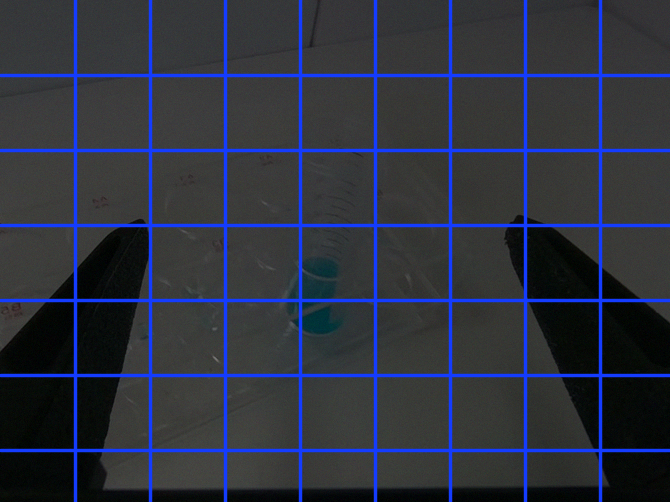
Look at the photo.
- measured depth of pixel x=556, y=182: 36 cm.
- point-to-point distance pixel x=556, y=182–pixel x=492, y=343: 16 cm.
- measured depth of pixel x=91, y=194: 26 cm.
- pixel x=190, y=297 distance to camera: 23 cm.
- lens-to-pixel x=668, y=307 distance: 30 cm.
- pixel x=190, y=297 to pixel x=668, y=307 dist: 30 cm.
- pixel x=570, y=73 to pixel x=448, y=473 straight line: 41 cm.
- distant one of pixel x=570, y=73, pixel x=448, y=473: Pixel x=570, y=73.
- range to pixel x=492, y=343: 26 cm.
